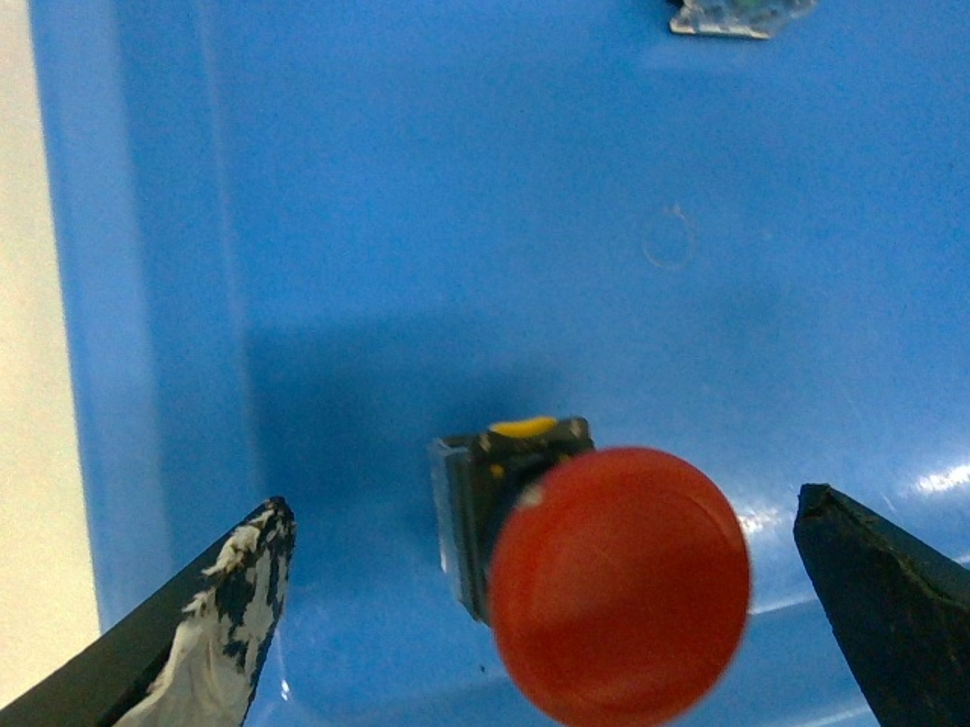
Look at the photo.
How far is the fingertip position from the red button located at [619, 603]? About 1.0 inches from the red button located at [619, 603].
